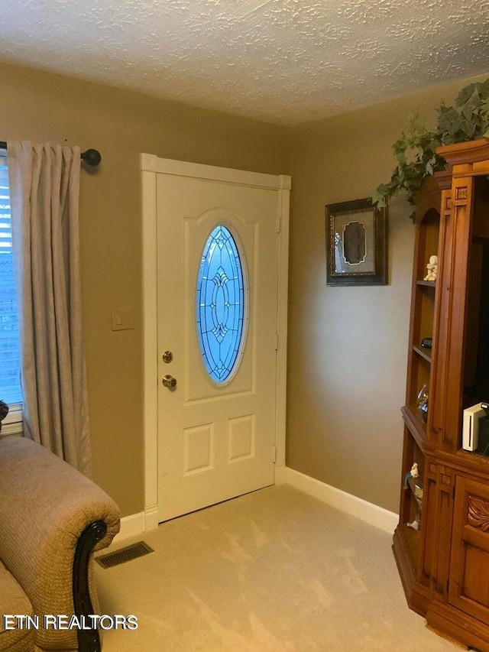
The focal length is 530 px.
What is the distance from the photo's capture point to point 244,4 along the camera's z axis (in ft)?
5.84

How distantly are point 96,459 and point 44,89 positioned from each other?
181cm

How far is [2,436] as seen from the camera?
93.9 inches

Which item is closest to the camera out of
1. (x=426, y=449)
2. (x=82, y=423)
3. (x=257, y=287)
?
(x=426, y=449)

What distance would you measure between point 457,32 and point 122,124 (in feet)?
5.16

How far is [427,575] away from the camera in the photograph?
2203mm

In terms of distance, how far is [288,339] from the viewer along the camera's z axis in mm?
3506

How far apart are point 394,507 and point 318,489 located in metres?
0.55

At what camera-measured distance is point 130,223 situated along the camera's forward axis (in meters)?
2.74

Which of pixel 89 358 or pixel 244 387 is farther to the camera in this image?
pixel 244 387

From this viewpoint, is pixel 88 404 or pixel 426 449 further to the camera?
pixel 88 404

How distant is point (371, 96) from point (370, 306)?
1.10 m

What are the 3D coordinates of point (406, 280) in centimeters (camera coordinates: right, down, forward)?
(85, -24, 278)

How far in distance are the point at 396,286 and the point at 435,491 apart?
1.13 meters

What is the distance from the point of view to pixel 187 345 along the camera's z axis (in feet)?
9.88

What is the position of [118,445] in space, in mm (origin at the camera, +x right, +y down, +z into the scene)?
(-672, 634, 2818)

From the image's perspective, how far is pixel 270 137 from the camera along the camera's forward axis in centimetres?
328

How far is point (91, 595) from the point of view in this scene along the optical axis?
1.77m

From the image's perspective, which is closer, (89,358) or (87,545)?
(87,545)

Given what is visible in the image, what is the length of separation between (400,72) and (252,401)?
1997mm

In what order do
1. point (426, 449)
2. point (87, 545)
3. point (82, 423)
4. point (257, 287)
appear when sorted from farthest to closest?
point (257, 287), point (82, 423), point (426, 449), point (87, 545)

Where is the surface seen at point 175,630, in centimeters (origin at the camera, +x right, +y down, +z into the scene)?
(-28, 123, 214)

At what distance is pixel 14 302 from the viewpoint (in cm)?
250
